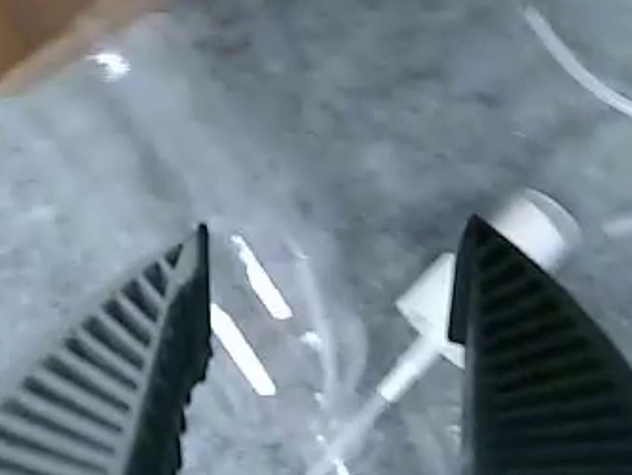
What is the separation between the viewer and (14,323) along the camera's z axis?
8.60 inches

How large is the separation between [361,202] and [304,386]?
0.049m

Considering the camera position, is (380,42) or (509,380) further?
(380,42)

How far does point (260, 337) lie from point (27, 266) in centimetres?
6.1

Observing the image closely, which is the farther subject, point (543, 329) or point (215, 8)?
point (215, 8)

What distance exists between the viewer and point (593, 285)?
0.677 ft

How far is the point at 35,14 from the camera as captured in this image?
0.658ft

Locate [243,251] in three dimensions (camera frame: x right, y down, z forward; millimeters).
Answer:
(-18, 3, 209)

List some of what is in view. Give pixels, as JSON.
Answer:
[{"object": "clear bottle", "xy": [276, 323]}]

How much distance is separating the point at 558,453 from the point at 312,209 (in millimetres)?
122

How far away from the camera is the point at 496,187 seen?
0.201 meters

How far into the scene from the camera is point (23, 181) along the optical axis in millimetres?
208

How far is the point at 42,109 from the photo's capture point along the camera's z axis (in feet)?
0.667

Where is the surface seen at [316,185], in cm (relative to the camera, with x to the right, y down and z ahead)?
(0.0, -1.2, 20.3)

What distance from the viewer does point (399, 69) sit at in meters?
0.195

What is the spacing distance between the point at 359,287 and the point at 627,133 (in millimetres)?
72

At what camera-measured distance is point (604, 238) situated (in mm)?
203
